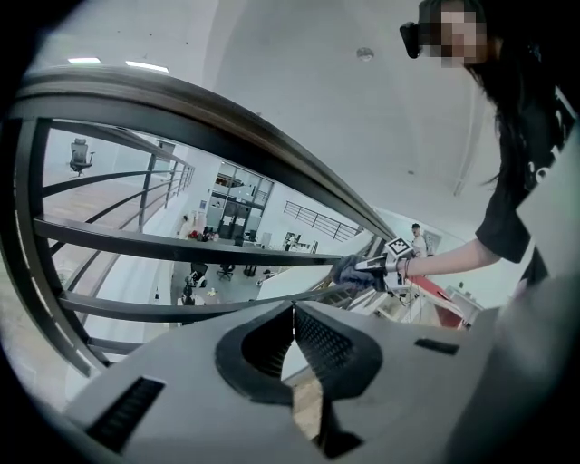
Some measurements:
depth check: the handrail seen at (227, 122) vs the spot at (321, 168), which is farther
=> The spot at (321, 168).
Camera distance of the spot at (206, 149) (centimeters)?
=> 18.4 cm.
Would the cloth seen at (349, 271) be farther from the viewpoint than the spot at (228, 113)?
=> Yep.
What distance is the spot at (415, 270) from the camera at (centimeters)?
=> 35.0 cm.
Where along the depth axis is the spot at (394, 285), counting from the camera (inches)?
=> 14.3 in.
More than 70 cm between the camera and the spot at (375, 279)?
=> Nope.
